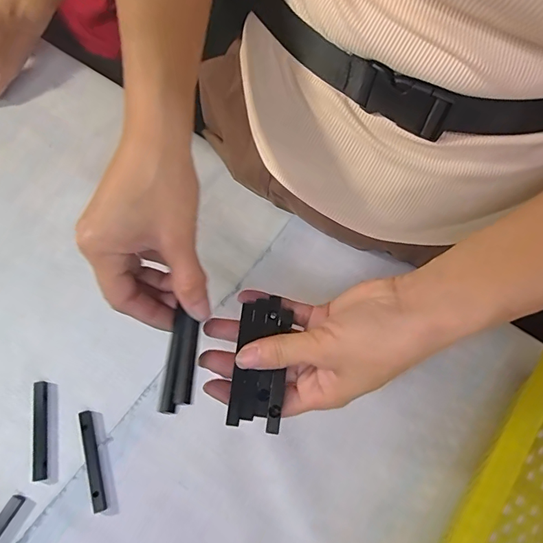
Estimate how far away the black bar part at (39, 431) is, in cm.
35.1
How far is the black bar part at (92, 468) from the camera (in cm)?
34.5
